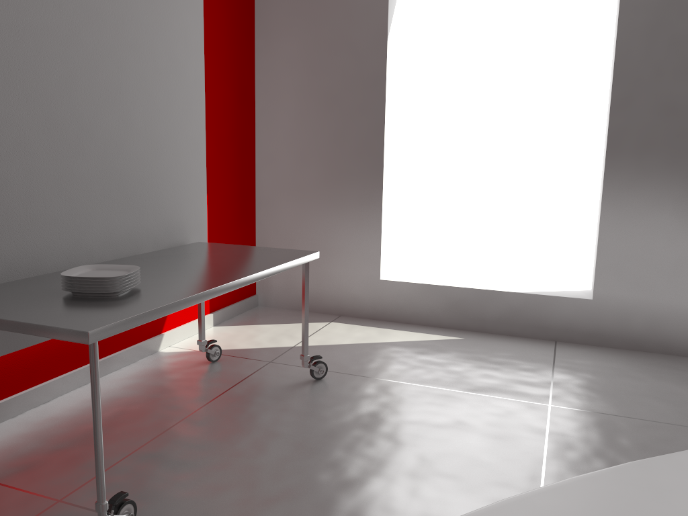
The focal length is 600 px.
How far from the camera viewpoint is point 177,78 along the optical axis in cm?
304

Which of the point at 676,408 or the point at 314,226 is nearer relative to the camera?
the point at 676,408

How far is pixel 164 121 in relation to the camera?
297 centimetres

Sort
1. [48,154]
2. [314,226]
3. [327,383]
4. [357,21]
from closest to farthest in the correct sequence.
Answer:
[48,154] < [327,383] < [357,21] < [314,226]

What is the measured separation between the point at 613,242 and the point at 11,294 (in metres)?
3.24

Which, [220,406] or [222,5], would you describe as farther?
[222,5]

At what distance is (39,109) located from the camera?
89.5 inches

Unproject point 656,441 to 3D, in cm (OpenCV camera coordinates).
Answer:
(131, 77, 251)

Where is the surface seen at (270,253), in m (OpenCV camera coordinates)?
(-0.36, -0.02, 2.89)

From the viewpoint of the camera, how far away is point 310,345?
3682 millimetres

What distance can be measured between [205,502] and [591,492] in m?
1.76

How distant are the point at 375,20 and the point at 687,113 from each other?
2.00 meters

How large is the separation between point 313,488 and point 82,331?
994 millimetres

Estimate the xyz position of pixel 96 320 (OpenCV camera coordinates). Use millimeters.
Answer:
(-698, 175, 1679)

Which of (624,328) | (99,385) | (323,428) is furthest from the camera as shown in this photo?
(624,328)

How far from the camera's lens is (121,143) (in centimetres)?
270

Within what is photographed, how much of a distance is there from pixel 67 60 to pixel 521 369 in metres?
2.70

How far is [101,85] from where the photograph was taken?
101 inches

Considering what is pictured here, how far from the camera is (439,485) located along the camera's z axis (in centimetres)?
213

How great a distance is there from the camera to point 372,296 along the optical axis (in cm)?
428

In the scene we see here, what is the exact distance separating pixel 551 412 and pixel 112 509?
1928mm

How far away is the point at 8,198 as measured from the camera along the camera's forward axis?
2179 mm

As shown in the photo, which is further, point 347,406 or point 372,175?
point 372,175
